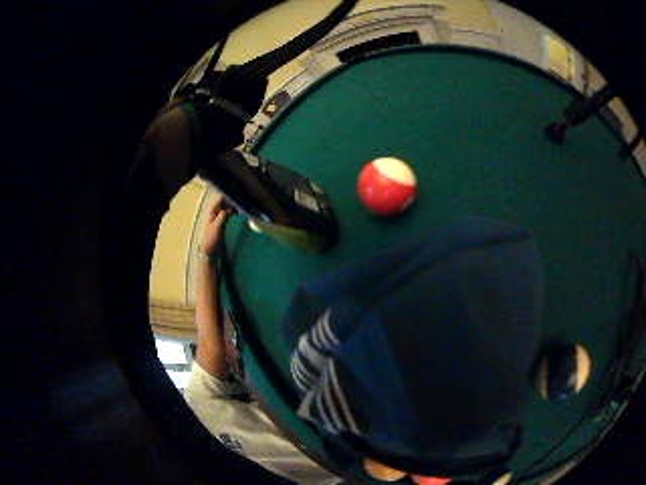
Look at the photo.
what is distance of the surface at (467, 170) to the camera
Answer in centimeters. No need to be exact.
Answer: Depth: 14 centimeters.
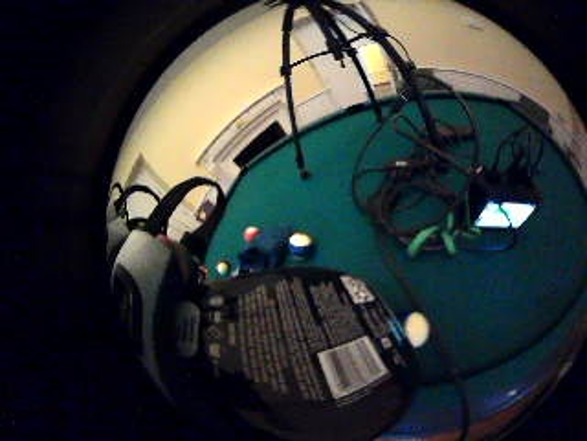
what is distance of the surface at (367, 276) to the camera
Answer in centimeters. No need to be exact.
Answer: Depth: 24 centimeters.
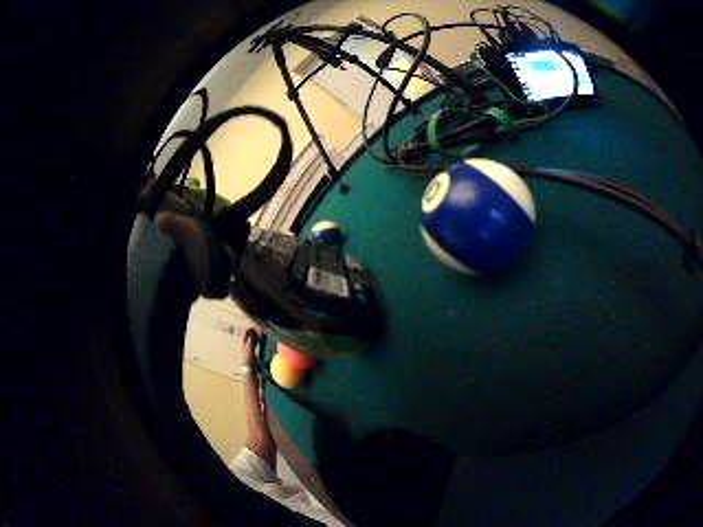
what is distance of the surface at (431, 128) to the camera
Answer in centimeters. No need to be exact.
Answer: Depth: 13 centimeters.
